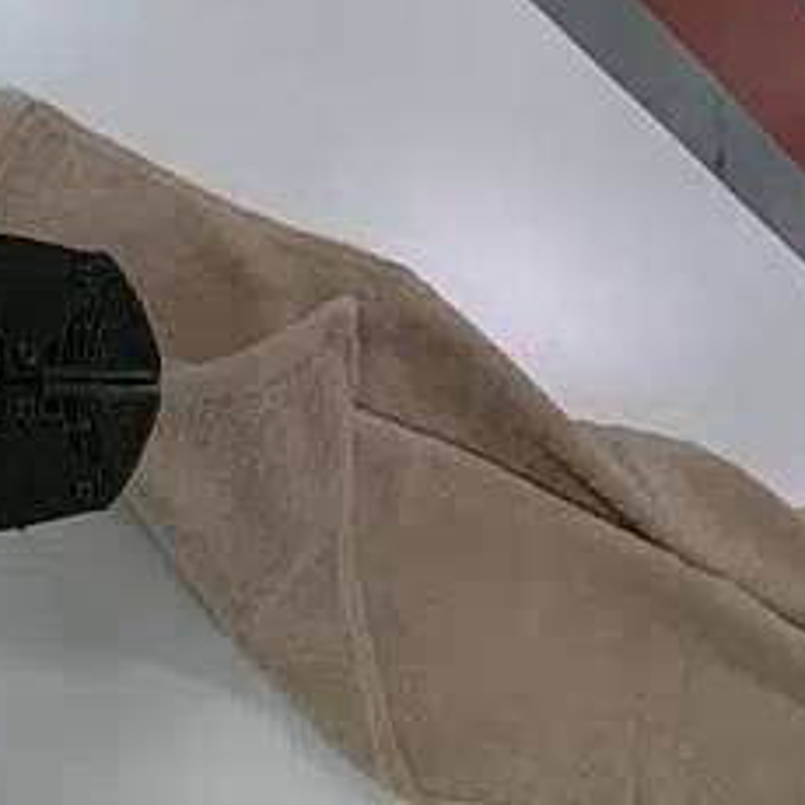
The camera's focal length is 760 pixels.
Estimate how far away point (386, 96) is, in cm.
41.8
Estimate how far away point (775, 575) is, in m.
0.511
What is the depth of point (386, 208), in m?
0.403
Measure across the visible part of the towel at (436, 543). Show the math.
Real size: about 19.9 cm
Edges: (346, 749), (514, 368)
Size in the image = sqrt((514 - 346)^2 + (749 - 368)^2) = 416 px
